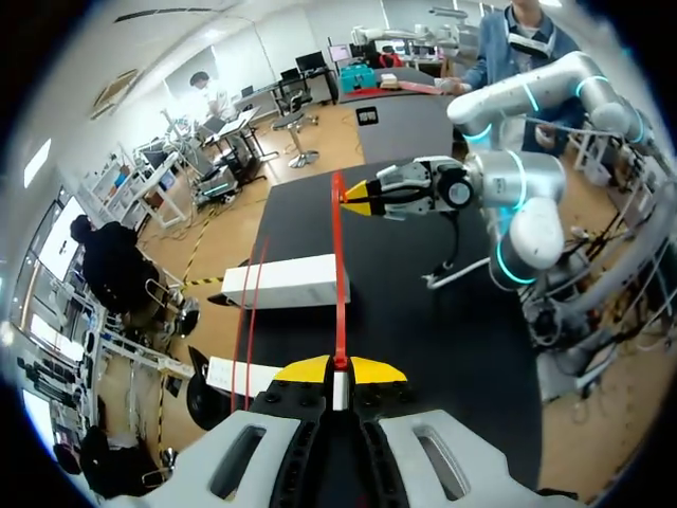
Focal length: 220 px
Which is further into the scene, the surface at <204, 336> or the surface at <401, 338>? surface at <204, 336>
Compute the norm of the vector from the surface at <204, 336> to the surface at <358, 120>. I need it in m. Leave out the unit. 2.04
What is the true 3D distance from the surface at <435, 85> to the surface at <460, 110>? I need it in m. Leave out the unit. 1.45
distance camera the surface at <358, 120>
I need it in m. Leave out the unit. 1.46
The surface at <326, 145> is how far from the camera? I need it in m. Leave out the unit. 2.55
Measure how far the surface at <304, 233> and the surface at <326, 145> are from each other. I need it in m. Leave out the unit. 2.36
